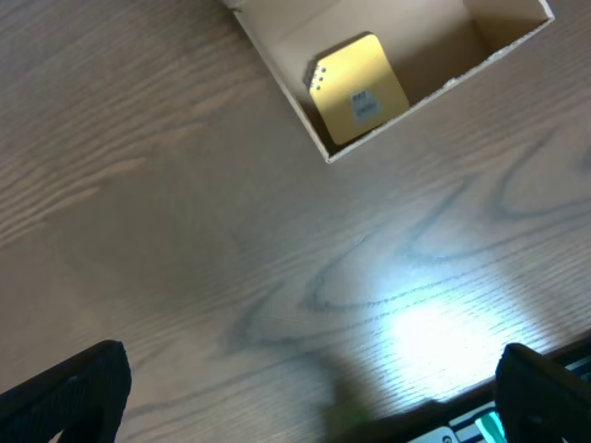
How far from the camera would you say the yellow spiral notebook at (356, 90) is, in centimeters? about 38.2 centimeters
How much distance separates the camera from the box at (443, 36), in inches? about 15.0 inches
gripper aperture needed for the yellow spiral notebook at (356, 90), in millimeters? about 78 millimeters
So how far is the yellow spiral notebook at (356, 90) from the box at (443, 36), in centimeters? about 9.8 centimeters
